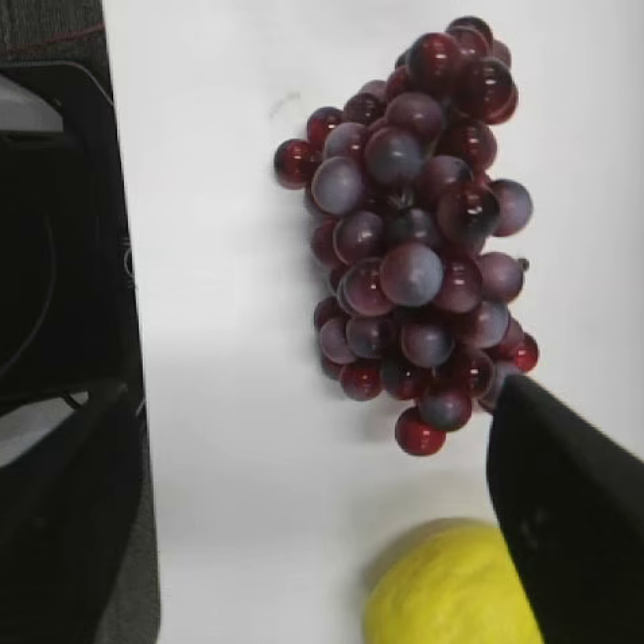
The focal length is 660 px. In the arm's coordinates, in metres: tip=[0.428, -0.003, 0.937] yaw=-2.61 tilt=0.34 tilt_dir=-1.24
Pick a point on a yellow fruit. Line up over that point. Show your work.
Yellow fruit: pixel (450, 593)
Where the gripper would land: (284, 326)
Error right in the picture ≈ 0.056 m
Error up in the picture ≈ -0.090 m
Picture right, in the arm's axes = (cos(yaw), sin(yaw)) = (cos(-2.61), sin(-2.61)) = (-0.862, -0.507)
Picture up, in the arm's axes = (-sin(yaw), cos(yaw)) = (0.507, -0.862)
Move = error right × picture right + error up × picture up = 0.056 × (-0.862, -0.507) + (-0.090) × (0.507, -0.862) = (-0.094, 0.049) m
New position = tip + move = (0.428, -0.003) + (-0.094, 0.049) = (0.334, 0.046) m
Distance to move = √((-0.094)² + 0.049²) = 0.106 m
Lined up already (within 0.02 m)? 0.106 ≥ 0.02, so no
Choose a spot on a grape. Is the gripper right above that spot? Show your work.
Grape: pixel (419, 222)
Where the gripper would land: (284, 326)
Error right in the picture ≈ 0.038 m
Error up in the picture ≈ 0.041 m
Picture right, in the arm's axes = (cos(yaw), sin(yaw)) = (cos(-2.61), sin(-2.61)) = (-0.862, -0.507)
Picture up, in the arm's axes = (-sin(yaw), cos(yaw)) = (0.507, -0.862)
Move = error right × picture right + error up × picture up = 0.038 × (-0.862, -0.507) + 0.041 × (0.507, -0.862) = (-0.012, -0.055) m
New position = tip + move = (0.428, -0.003) + (-0.012, -0.055) = (0.416, -0.058) m
Distance to move = √((-0.012)² + (-0.055)²) = 0.056 m
Lined up (within 0.02 m)? 0.056 ≥ 0.02, so no
